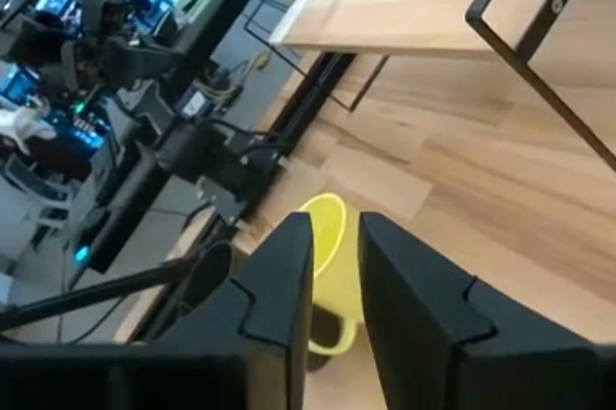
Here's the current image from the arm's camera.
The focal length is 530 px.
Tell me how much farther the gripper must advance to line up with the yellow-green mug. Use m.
Approximately 0.247 m.

